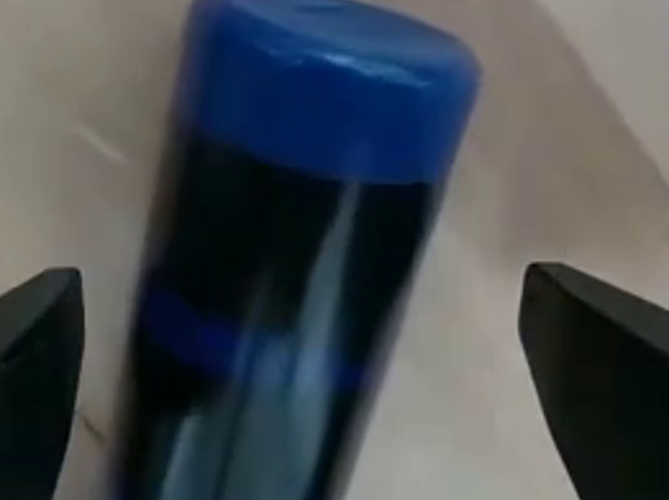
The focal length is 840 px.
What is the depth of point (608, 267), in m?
0.118
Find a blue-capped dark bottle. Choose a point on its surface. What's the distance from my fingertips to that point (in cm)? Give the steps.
Where the fingertips would meet: at (326, 312), depth ≈ 10.9 cm
Blue-capped dark bottle: at (313, 124), depth ≈ 8.2 cm
Ahead = object depth - fingertip depth = 8.2 - 10.9 = -2.7 cm
Right of the fingertips ≈ -0.4 cm
Down from the fingertips ≈ -2.3 cm
Distance = √(ahead² + right² + down²) = √((-2.7)² + (-0.4)² + (-2.3)²) = 3.6 cm
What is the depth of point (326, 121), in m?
0.082
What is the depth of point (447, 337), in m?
0.125
